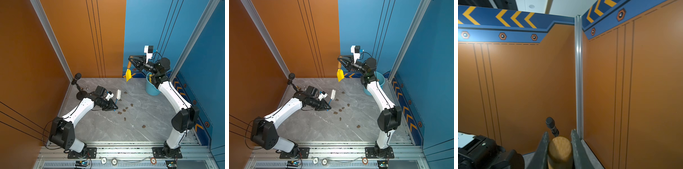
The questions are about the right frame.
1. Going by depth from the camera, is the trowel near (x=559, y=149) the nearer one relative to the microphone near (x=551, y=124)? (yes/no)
yes
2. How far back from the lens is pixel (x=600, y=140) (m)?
Close to 0.646 metres.
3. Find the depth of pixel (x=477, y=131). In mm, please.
It's 579 millimetres away.
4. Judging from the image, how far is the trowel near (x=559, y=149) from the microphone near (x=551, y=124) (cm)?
Somewhere around 44.2 centimetres.
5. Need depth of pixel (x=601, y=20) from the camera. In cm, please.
53.5 centimetres or so.
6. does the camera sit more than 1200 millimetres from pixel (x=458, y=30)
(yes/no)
no
